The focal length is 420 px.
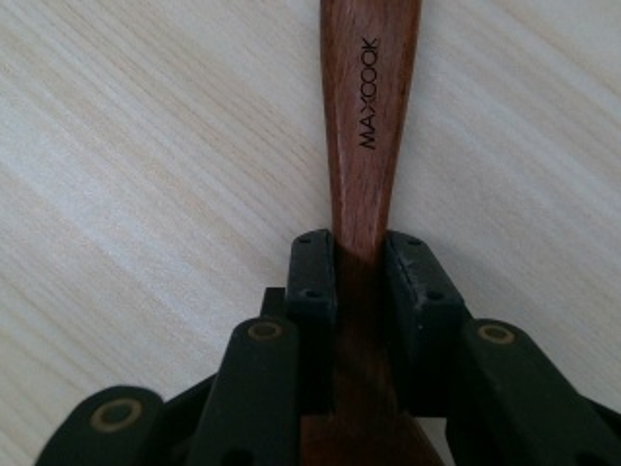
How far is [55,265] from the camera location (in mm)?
114

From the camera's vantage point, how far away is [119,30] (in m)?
0.11

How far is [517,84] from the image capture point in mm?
111

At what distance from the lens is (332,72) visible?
0.08 metres

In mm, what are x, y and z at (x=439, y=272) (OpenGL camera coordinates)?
(23, -7, -75)

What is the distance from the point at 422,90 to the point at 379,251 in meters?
0.05

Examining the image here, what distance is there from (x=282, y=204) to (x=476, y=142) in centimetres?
5.4

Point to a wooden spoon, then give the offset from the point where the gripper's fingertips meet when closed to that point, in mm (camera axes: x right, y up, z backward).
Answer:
(369,105), offset (2, 31, 31)

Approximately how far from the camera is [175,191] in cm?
11.3

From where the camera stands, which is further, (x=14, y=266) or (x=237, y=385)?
(x=14, y=266)

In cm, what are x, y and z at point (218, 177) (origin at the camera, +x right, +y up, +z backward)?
(-2.5, 1.5, -11.3)

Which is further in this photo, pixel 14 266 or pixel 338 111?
pixel 14 266

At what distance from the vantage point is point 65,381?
0.378ft

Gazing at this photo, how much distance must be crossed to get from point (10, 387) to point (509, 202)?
14.5 centimetres

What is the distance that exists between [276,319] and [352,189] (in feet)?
0.10

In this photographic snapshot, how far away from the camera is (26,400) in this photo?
116 mm

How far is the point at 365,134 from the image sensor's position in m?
0.08
